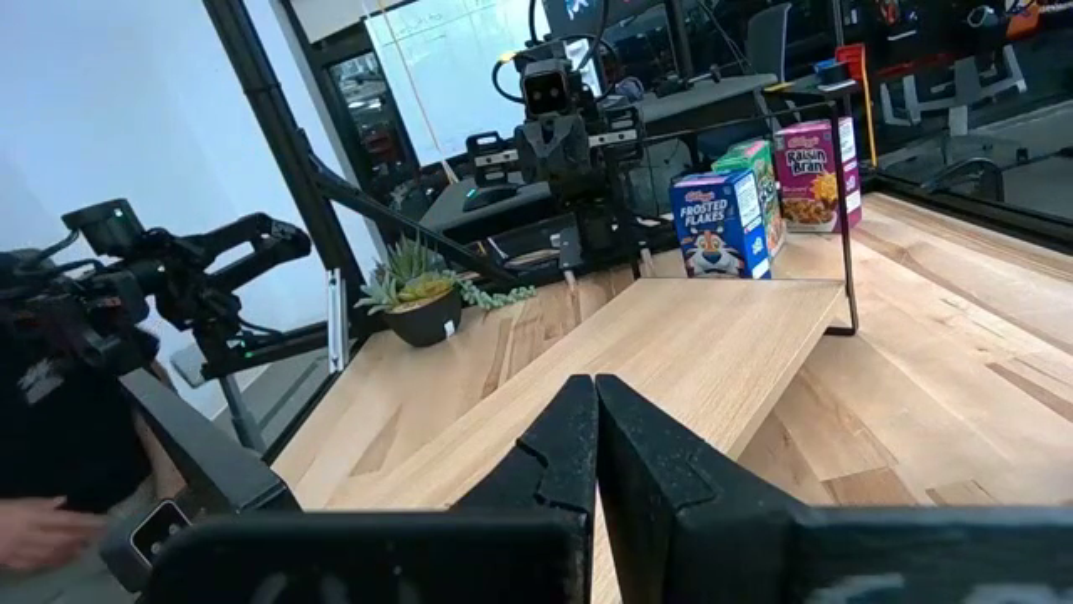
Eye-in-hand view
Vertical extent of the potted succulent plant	98 mm
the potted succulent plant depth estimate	667 mm
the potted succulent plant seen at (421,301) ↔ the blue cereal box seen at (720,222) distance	357 mm
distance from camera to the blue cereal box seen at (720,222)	527 mm
